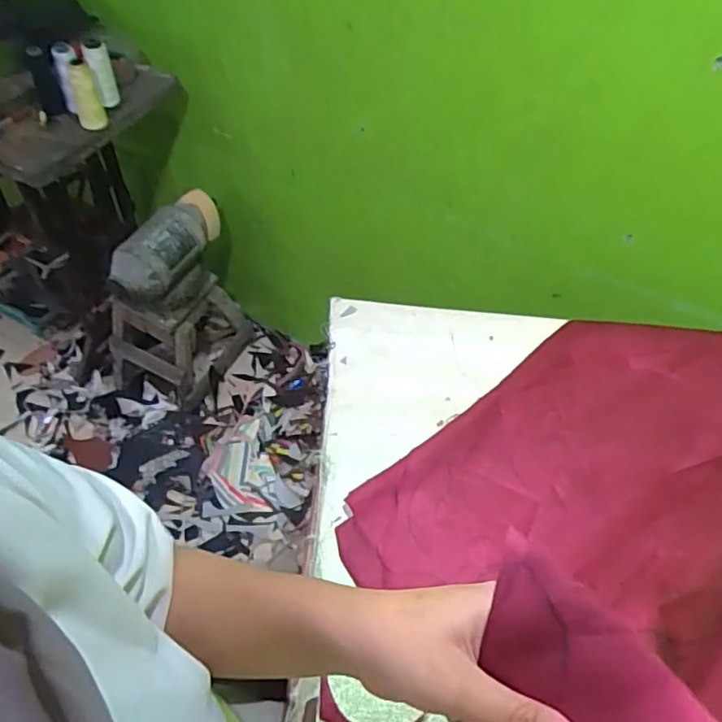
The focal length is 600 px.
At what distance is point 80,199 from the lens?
141.9cm

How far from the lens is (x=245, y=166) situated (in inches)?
53.36

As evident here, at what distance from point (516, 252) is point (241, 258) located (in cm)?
73.8

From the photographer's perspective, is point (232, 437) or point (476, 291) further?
point (232, 437)

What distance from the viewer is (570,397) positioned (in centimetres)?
77.0

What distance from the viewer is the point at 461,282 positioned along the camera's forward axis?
1.258 meters

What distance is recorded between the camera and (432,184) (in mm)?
1158

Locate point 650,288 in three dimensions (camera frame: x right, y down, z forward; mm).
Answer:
(517, -130, 1072)

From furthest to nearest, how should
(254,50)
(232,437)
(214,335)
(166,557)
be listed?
(214,335) → (232,437) → (254,50) → (166,557)

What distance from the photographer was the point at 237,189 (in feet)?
4.645

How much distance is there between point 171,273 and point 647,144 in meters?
0.891

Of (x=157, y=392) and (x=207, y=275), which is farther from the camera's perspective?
(x=157, y=392)

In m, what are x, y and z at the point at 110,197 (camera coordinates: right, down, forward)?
(-0.590, -0.385, 1.409)

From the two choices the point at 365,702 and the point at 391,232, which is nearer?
the point at 365,702

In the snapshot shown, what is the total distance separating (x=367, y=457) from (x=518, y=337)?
0.917 feet

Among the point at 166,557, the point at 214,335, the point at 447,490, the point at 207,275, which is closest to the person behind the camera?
the point at 166,557

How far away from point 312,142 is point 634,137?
0.634 metres

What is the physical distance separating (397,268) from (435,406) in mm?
625

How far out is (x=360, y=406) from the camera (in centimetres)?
75.0

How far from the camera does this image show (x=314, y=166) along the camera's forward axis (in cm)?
129.6

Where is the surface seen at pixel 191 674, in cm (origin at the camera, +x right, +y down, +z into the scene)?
(-9.2, 16.9, 32.4)

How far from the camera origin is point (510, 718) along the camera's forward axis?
9.35 inches

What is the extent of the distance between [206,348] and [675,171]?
3.950 ft
